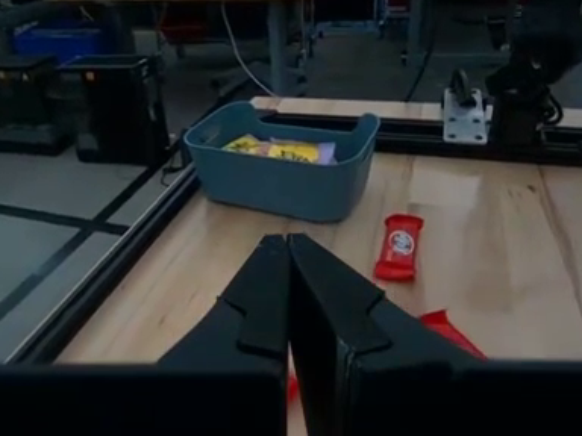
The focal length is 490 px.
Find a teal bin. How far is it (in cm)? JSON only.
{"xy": [285, 188], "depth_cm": 51.4}
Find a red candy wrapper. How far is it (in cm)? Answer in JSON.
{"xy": [403, 226], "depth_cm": 47.7}
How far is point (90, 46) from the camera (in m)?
3.019
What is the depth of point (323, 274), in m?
0.083
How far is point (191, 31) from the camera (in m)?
3.485
